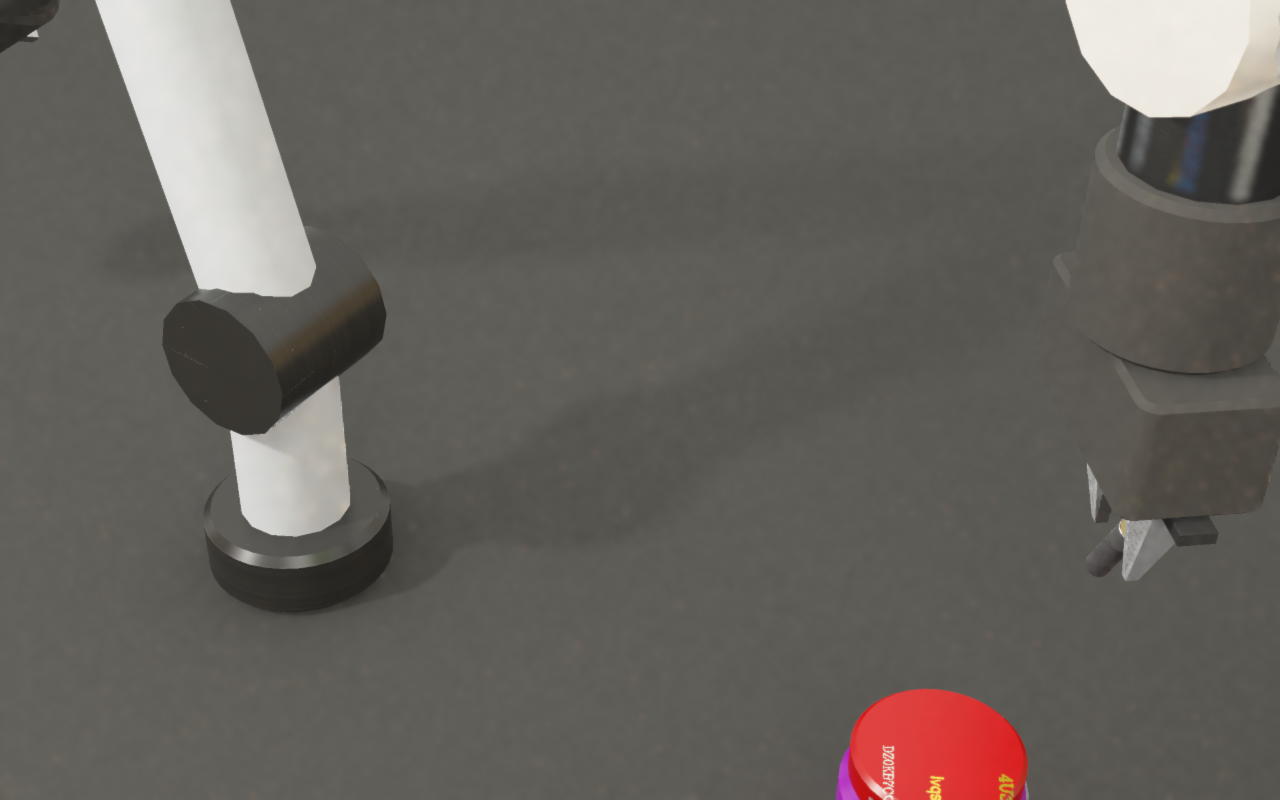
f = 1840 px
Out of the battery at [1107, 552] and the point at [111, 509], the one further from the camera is the point at [111, 509].
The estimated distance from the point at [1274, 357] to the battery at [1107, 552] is 40.0 cm.
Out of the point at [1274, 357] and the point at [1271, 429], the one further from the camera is the point at [1274, 357].
